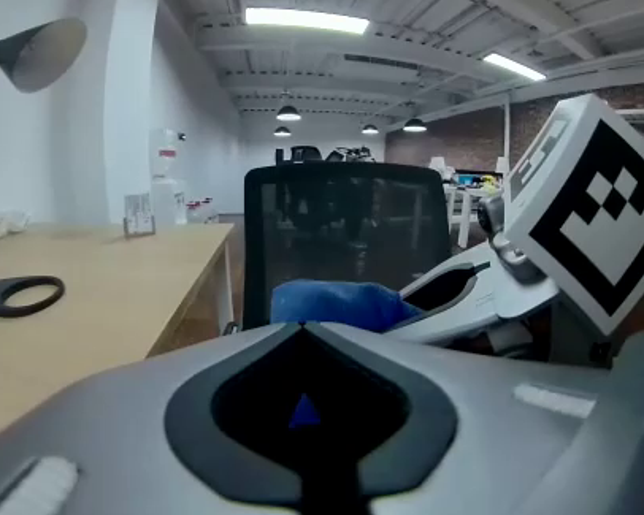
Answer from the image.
pixel (486, 298) distance from lens: 11 cm
pixel (498, 350) depth estimate: 10 cm
farthest of pixel (264, 26) and pixel (111, 149): pixel (264, 26)
